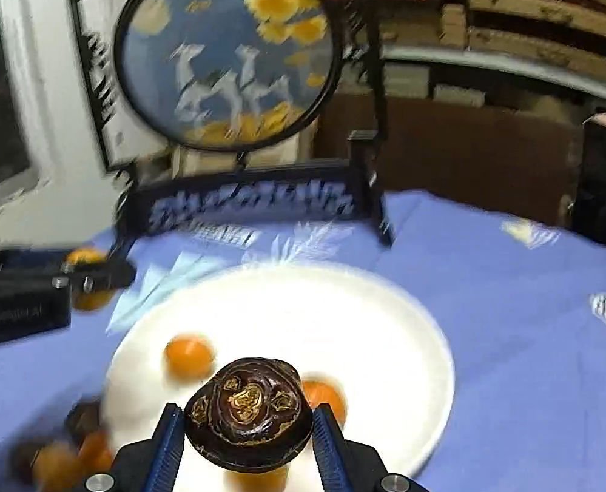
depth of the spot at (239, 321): 32.9 cm.
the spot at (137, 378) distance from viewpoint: 25.3 cm.
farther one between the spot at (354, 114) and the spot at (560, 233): The spot at (354, 114).
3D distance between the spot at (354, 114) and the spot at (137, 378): 109.9 cm.
